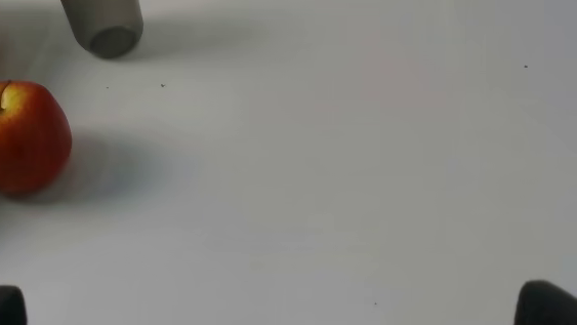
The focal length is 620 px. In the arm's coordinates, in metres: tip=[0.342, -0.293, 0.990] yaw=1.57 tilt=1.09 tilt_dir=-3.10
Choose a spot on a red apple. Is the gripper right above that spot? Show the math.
Red apple: pixel (11, 136)
Where the gripper would land: below the image
Offset right in the image ~ -0.170 m
Offset up in the image ~ 0.224 m
Image right, in the arm's axes = (cos(yaw), sin(yaw)) = (cos(1.57), sin(1.57)) = (0.001, 1.000)
Image up, in the arm's axes = (-sin(yaw), cos(yaw)) = (-1.000, 0.001)
Move = offset right * image right + offset up * image up = -0.170 * (0.001, 1.000) + 0.224 * (-1.000, 0.001) = (-0.224, -0.170) m
Target = tip + move = (0.342, -0.293) + (-0.224, -0.170) = (0.118, -0.463) m
Length of the move = sqrt((-0.224)**2 + (-0.170)**2) = 0.281 m
Lined up (within 0.02 m)? 0.281 >= 0.02, so no
